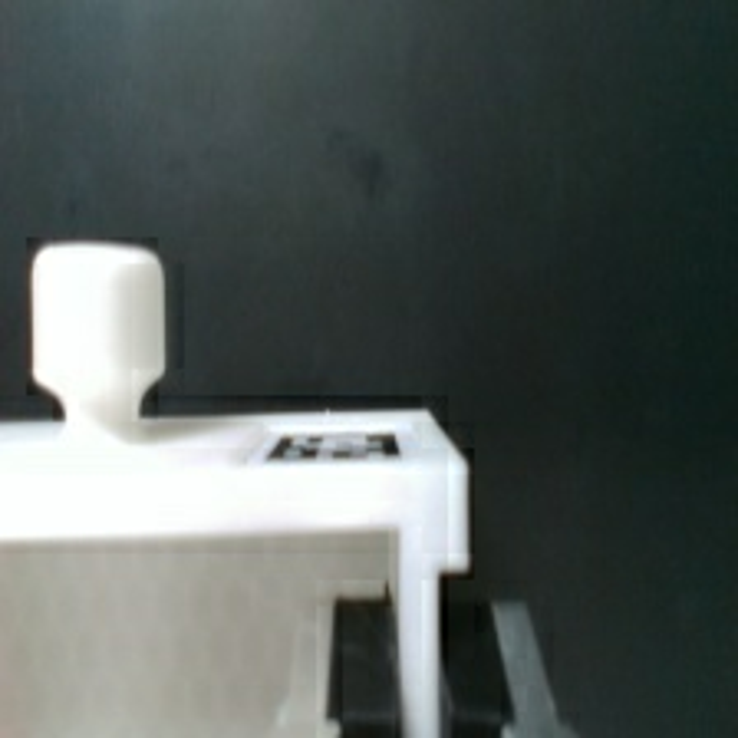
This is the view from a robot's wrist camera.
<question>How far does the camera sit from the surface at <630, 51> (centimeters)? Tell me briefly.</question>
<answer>11.4 cm.</answer>
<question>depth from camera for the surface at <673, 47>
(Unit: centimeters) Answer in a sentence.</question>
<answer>The surface at <673, 47> sits about 11.4 cm away.</answer>
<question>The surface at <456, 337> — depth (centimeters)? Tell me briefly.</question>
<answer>11.6 cm from the camera.</answer>
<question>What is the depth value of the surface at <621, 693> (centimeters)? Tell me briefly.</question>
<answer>Approximately 11.5 cm.</answer>
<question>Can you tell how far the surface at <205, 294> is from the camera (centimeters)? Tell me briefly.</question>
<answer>11.9 cm, roughly.</answer>
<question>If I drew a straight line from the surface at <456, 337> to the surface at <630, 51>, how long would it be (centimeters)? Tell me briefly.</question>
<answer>Close to 5.2 cm.</answer>
